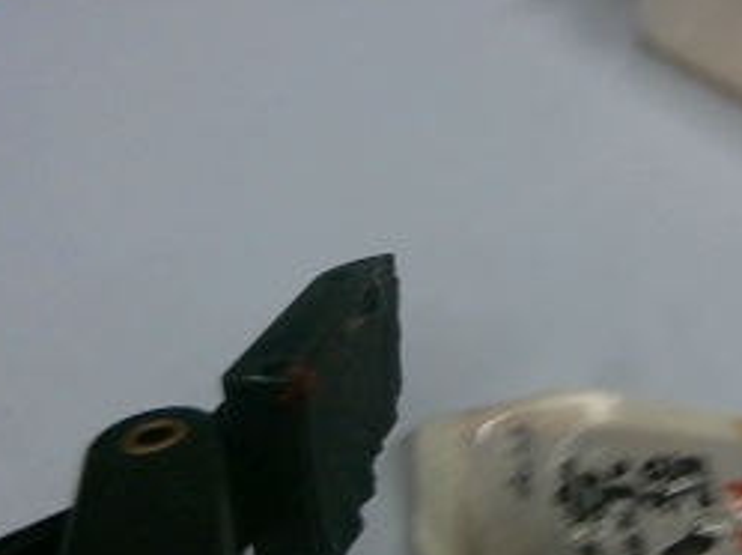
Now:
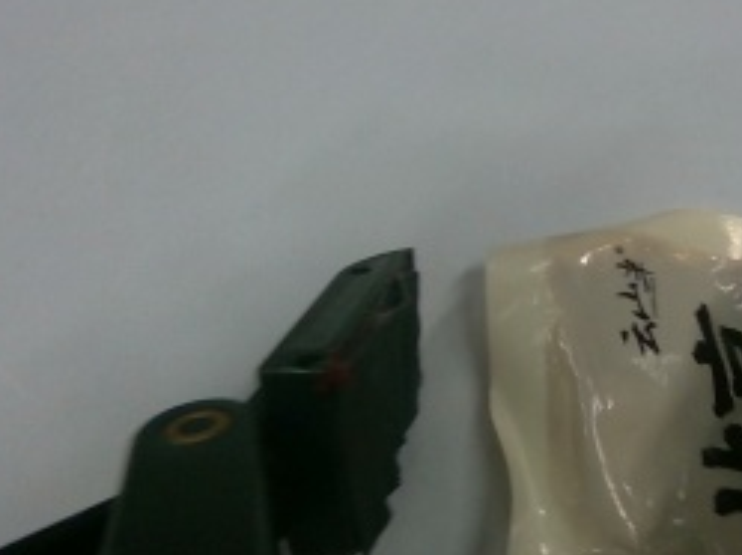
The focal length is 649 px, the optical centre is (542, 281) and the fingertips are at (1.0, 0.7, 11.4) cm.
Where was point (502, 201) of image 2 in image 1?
[432, 382]
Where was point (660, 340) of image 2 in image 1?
[536, 485]
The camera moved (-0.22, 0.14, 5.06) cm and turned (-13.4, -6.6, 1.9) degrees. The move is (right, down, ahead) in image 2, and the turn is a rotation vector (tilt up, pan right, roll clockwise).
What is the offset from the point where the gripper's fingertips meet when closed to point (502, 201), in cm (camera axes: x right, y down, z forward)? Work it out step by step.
In image 1: (432, 382)
Lens distortion: small
Without the rotation = (432, 382) rotated by (13.4, 6.6, -1.9) degrees = (510, 231)
Parallax in y = 231 - 201 = 30 px
Pixels from centre = 231 - 281 = -50 px
Depth = (focal length × move down - pixels from centre × move ahead) / parallax = (649 × 0.14 - (-50) × 5.06) / 30 = (90.86 - (-253)) / 30 = 343.86 / 30 = 11.5 cm
Right of the camera = (x - centre x) × depth / focal length = (502 - 542) × 11.5 / 649 = -0.7 cm
Down from the camera = (y - centre y) × depth / focal length = (201 - 281) × 11.5 / 649 = -1.4 cm
Offset = (right, down, depth) - fingertips = (-0.7, -1.4, 11.5) - (1.0, 0.7, 11.4) = (-1.7, -2.1, 0.1) cm
Between the fingers? no
